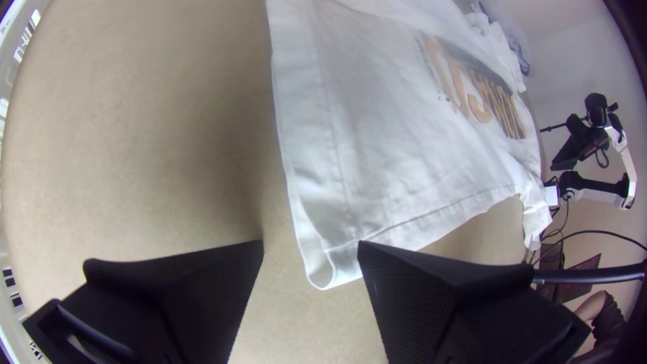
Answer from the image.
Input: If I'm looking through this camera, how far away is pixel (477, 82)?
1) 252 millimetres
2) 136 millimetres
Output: 1
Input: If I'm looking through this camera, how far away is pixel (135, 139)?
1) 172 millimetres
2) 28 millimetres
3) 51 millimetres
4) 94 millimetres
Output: 4
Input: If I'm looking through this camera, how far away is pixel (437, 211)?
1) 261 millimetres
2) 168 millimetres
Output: 2
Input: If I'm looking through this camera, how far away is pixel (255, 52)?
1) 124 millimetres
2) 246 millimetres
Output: 1
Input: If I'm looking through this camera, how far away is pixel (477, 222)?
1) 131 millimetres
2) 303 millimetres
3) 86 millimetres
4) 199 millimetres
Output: 4
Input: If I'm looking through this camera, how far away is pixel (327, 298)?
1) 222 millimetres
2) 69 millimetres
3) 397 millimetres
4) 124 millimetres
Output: 4
